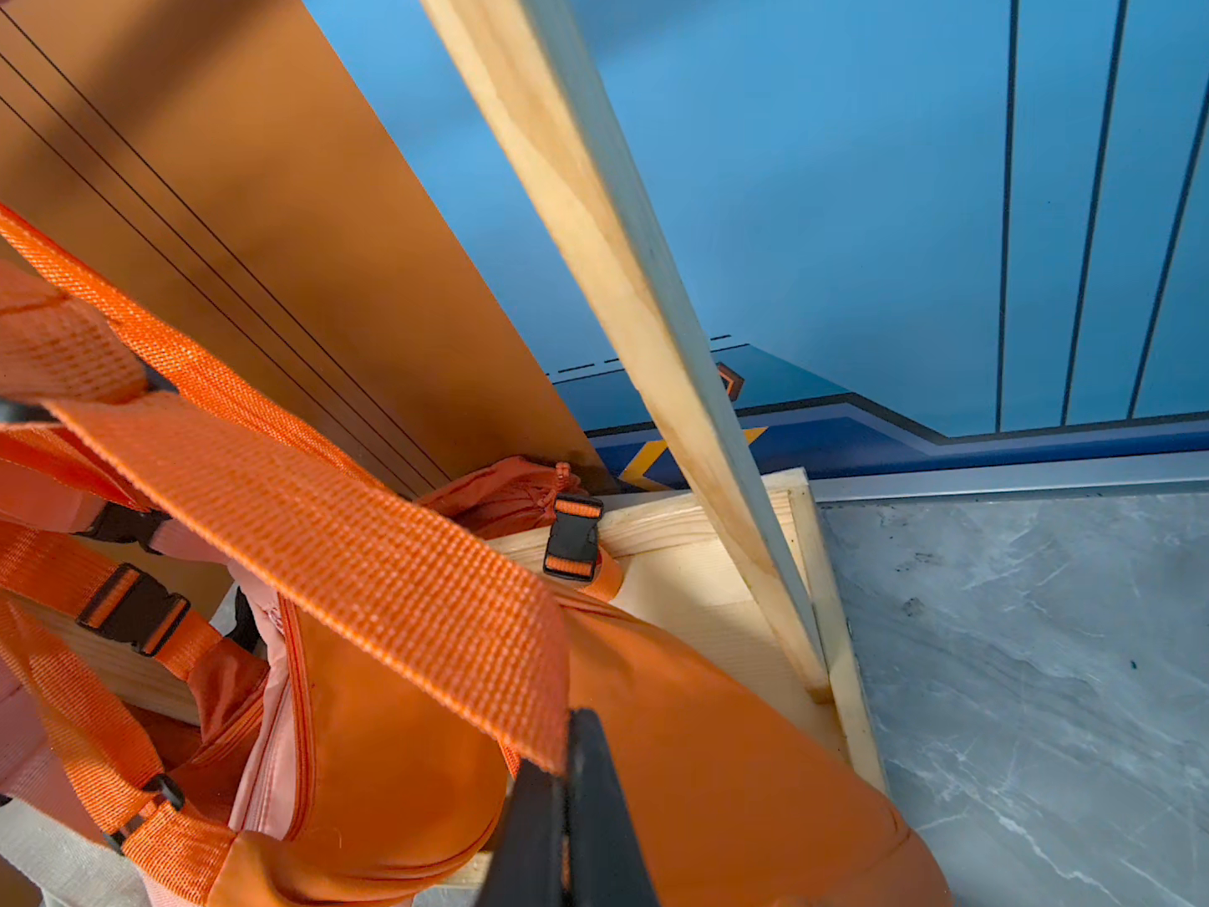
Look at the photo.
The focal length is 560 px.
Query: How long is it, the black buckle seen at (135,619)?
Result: 59 mm
